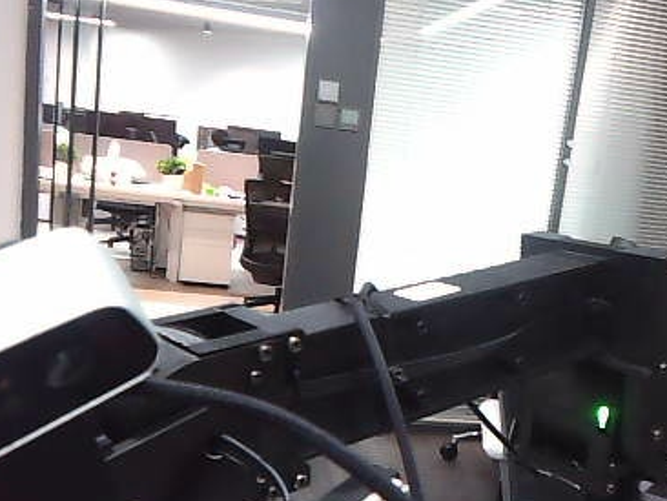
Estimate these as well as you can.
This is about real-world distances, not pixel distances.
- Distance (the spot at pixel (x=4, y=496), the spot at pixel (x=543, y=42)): 3.67 m.
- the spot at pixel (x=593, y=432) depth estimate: 0.42 m.
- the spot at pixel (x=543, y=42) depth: 3.57 m.
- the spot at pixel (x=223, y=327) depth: 0.31 m.
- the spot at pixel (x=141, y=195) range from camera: 3.86 m.
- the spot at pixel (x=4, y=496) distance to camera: 0.16 m.
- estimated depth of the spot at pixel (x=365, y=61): 3.50 m.
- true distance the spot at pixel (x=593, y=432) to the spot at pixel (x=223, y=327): 0.22 m.
